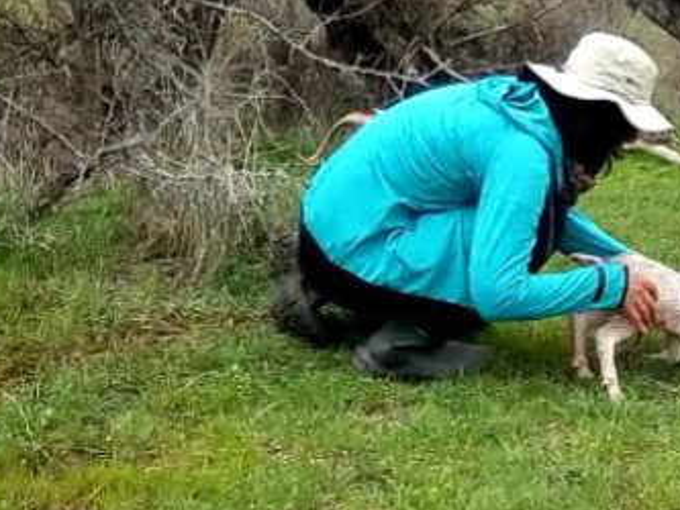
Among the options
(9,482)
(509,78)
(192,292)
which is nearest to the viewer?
(9,482)

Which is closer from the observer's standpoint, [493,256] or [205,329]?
[493,256]

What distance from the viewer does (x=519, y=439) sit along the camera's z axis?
5025 mm

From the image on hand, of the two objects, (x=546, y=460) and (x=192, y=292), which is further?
(x=192, y=292)

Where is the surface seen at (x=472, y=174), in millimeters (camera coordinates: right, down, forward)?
(465, -283, 5374)

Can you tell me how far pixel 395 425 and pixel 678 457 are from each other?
3.11ft

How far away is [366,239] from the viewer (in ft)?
18.4

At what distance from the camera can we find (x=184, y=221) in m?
7.08

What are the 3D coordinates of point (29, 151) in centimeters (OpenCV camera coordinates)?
(-151, -50, 762)

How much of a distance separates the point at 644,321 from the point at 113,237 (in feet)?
9.88

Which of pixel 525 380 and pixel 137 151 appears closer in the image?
pixel 525 380

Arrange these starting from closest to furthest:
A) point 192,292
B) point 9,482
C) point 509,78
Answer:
point 9,482, point 509,78, point 192,292

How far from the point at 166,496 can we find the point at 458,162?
163cm

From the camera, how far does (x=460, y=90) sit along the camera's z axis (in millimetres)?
5591

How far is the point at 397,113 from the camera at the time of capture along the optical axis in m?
5.74

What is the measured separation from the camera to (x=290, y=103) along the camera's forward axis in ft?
33.1

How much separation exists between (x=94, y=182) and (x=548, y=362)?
105 inches

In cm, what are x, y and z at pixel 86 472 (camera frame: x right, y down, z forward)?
(-78, 67, 477)

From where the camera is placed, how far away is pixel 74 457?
4962mm

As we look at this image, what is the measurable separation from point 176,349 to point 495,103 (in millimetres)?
1615

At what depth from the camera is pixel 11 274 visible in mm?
6864

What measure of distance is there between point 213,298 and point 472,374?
1478mm

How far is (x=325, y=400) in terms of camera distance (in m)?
5.39
